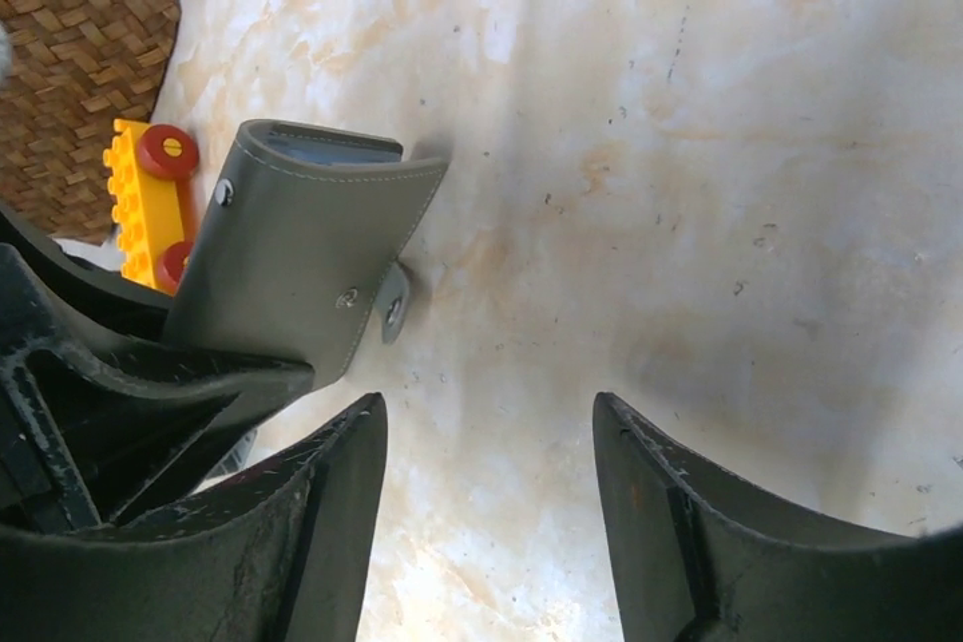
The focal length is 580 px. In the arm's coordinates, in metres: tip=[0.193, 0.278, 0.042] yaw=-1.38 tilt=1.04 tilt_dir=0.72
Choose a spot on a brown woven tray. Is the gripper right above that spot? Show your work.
Brown woven tray: at (94, 46)
Where the gripper would land: (558, 392)
Gap right in the image ≈ -0.260 m
Gap up in the image ≈ 0.161 m
Image right, in the arm's axes = (cos(yaw), sin(yaw)) = (cos(-1.38), sin(-1.38)) = (0.190, -0.982)
Image up, in the arm's axes = (-sin(yaw), cos(yaw)) = (0.982, 0.190)
Move = gap right × image right + gap up × image up = -0.260 × (0.190, -0.982) + 0.161 × (0.982, 0.190) = (0.109, 0.286) m
Target = tip + move = (0.193, 0.278) + (0.109, 0.286) = (0.302, 0.564) m
Distance to move = √(0.109² + 0.286²) = 0.306 m
Lined up (within 0.02 m)? 0.306 ≥ 0.02, so no
